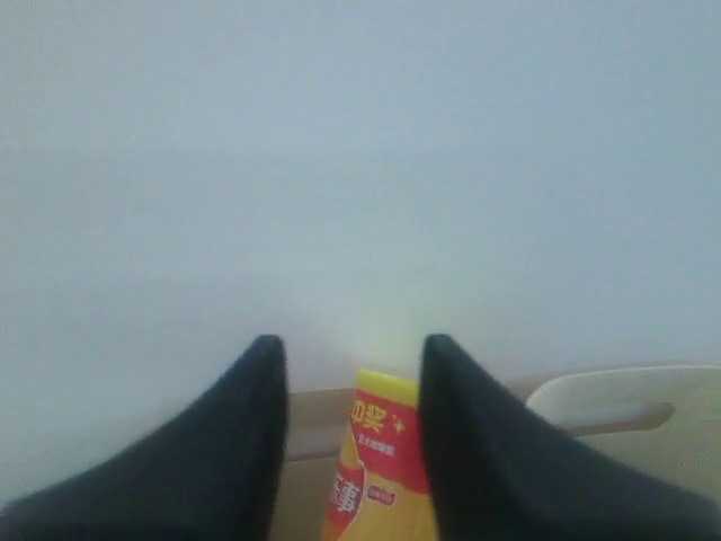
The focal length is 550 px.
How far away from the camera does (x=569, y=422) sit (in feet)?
1.03

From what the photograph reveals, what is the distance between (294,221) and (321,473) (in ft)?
0.56

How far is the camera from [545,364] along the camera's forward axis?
0.28m

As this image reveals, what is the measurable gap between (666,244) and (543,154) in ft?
0.28

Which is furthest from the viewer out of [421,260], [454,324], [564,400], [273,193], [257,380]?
[564,400]

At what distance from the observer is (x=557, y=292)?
0.801 feet

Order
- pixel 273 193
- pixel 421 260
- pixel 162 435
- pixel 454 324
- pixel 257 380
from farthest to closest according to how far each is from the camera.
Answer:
pixel 454 324
pixel 421 260
pixel 273 193
pixel 257 380
pixel 162 435

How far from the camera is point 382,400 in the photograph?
21.8 cm

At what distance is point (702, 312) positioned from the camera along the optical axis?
280 mm

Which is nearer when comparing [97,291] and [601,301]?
[97,291]

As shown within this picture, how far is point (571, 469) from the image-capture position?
68mm

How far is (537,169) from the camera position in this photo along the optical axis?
0.20 m

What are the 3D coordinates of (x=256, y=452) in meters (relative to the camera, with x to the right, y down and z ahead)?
(-0.018, 0.036, 0.098)

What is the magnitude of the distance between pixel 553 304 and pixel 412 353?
0.07 m

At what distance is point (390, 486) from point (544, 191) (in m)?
0.12

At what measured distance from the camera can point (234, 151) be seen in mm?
167

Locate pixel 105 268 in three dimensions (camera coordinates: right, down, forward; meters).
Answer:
(-0.083, 0.008, 0.184)

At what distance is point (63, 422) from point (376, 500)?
132 mm

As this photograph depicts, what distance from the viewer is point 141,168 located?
0.537ft

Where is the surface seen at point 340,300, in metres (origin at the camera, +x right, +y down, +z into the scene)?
(-0.007, 0.022, 0.218)

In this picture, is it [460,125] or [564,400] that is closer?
[460,125]

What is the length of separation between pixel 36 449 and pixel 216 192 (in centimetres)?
15.2

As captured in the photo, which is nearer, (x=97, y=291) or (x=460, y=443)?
(x=460, y=443)
